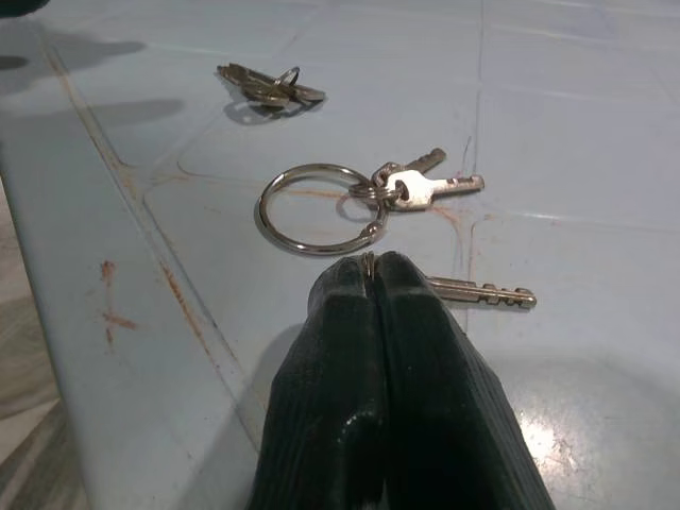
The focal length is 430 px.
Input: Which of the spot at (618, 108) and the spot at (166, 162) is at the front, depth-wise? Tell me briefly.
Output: That would be the spot at (166, 162).
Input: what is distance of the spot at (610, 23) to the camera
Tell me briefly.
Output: About 0.329 metres.
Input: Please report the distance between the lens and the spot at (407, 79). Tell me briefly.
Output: I'd say 0.224 metres.
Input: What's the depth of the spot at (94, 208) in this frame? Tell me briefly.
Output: Looks like 0.138 metres.
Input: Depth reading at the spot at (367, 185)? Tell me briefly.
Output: Looks like 0.154 metres.
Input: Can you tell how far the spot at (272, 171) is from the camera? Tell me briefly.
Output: Maybe 0.159 metres.
